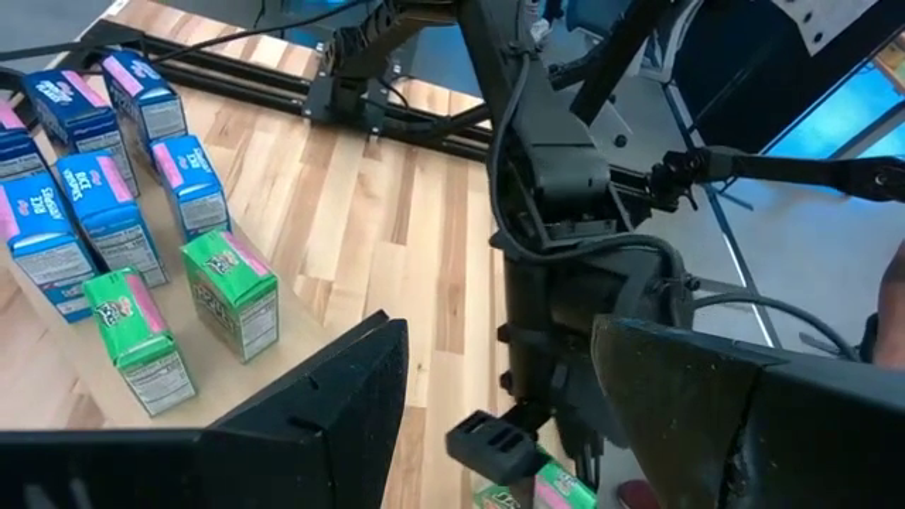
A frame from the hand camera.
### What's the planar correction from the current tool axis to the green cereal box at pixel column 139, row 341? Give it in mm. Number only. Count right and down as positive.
(-238, 111)

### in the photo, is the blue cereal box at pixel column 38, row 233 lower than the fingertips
no

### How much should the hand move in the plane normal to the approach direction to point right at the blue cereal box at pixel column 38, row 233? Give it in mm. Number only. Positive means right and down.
(-327, 44)

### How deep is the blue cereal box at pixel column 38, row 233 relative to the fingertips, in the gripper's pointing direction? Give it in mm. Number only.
230

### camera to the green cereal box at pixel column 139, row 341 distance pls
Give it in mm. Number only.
325

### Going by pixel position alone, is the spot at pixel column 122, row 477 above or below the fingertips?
below

